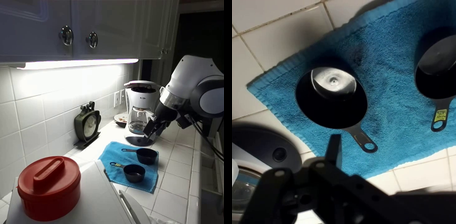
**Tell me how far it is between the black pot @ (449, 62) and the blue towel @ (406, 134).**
~13.9 centimetres.

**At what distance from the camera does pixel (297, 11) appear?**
~26.7 centimetres.

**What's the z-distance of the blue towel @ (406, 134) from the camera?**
~38.3 centimetres.

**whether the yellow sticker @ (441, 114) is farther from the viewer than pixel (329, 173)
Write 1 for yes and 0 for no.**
1

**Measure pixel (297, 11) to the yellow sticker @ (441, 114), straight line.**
~23.4 centimetres.

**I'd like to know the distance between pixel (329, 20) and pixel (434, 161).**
~32.8 centimetres.

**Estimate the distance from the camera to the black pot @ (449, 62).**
~29.8 centimetres.

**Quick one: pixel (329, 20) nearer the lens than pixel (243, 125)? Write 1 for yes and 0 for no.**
1

